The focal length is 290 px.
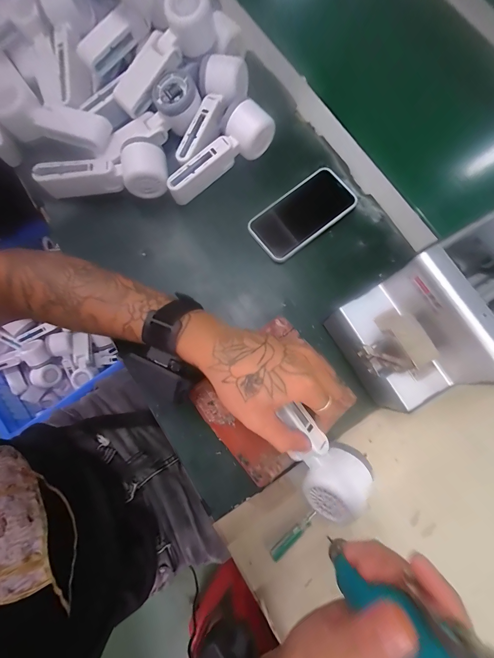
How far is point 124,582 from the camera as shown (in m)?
0.39

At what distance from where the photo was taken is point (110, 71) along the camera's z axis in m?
0.40

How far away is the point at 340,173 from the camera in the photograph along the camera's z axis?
1.363 ft

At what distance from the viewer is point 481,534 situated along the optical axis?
1.109 ft

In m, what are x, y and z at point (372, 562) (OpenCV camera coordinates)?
(0.085, 0.157, 0.199)

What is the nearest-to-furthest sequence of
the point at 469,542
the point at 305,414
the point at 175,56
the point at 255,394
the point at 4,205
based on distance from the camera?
1. the point at 255,394
2. the point at 305,414
3. the point at 469,542
4. the point at 175,56
5. the point at 4,205

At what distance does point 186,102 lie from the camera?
15.09 inches

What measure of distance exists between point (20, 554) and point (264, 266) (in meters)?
0.38

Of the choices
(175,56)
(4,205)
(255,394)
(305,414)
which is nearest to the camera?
(255,394)

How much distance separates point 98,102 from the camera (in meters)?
0.40

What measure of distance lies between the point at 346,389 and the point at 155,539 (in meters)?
0.35

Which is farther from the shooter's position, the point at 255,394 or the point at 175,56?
the point at 175,56

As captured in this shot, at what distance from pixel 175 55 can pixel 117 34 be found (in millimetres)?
78

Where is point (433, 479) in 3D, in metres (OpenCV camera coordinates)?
(0.220, 0.178, 0.347)

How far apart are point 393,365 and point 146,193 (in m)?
0.38

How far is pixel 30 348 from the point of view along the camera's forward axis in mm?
702

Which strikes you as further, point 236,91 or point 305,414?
point 236,91

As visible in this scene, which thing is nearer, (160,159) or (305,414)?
(305,414)

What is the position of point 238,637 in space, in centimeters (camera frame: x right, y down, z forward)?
(-0.7, 23.8, 22.7)

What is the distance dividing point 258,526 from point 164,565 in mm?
210

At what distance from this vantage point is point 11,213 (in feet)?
1.67

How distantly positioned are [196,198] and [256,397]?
305 millimetres

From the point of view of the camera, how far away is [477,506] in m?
0.34
